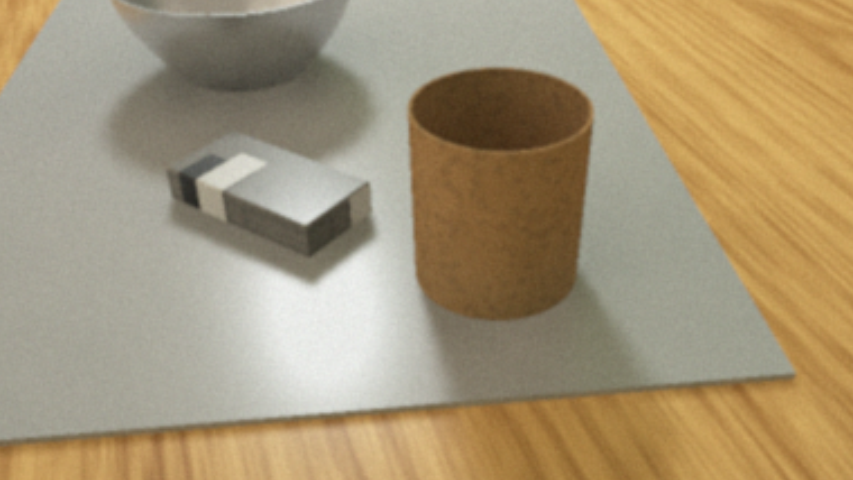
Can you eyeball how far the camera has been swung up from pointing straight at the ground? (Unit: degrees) Approximately 55 deg
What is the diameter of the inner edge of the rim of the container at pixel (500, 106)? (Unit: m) Approximately 0.06 m
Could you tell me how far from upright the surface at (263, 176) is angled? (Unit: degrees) Approximately 90 deg
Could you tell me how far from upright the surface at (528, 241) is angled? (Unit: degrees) Approximately 1 deg
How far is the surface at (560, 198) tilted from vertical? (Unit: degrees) Approximately 1 deg
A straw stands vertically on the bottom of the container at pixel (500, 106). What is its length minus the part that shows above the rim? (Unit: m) Approximately 0.07 m
